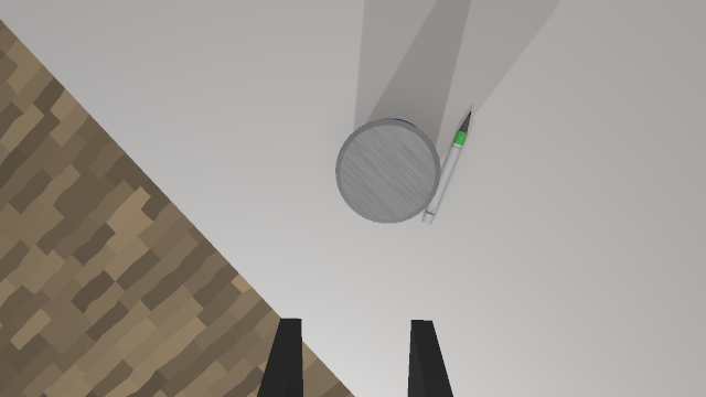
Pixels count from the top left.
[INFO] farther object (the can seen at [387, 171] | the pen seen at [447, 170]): The pen.
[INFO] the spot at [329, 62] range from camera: 42.9 cm.
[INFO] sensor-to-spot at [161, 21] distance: 43.8 cm.
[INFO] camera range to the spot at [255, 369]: 137.6 cm.
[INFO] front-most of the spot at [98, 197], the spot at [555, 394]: The spot at [555, 394].
